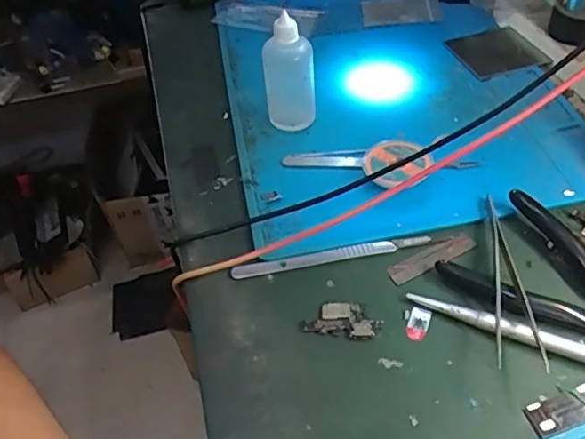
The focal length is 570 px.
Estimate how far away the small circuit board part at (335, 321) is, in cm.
30.2
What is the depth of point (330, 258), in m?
0.33
